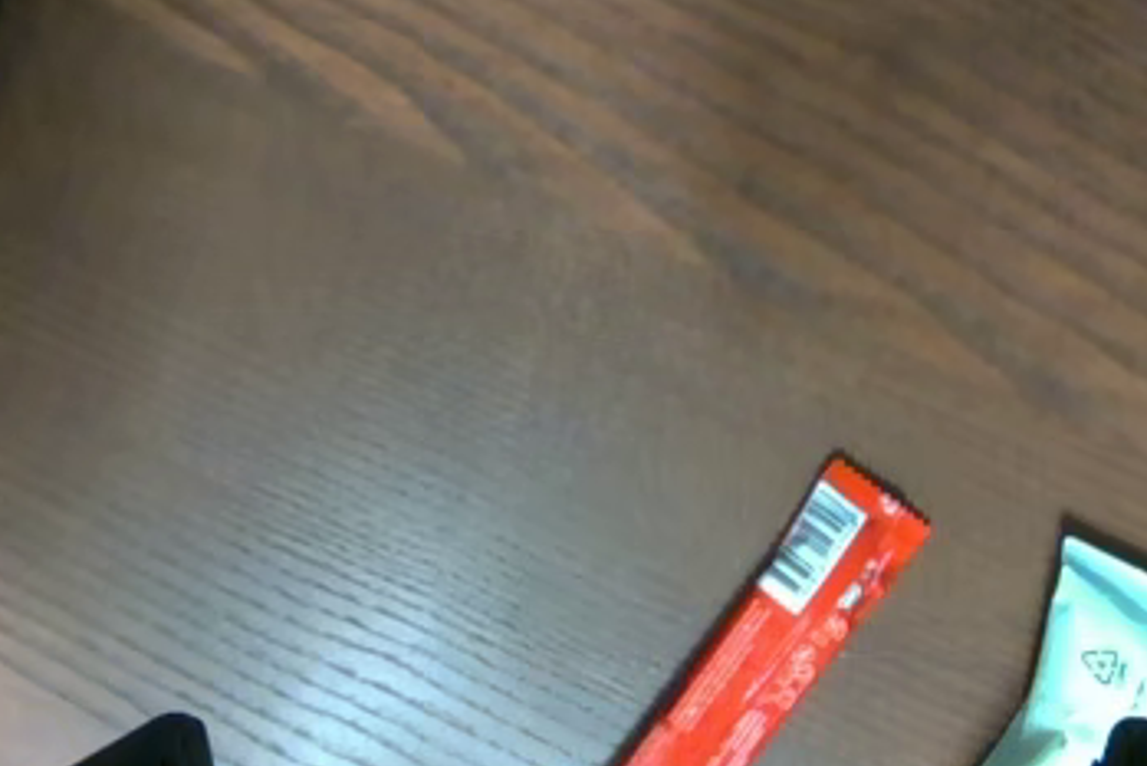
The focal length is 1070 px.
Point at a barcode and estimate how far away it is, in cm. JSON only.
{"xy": [826, 521], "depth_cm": 28.4}
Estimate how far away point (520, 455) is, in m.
0.291
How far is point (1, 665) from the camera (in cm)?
29.4
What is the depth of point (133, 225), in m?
0.289
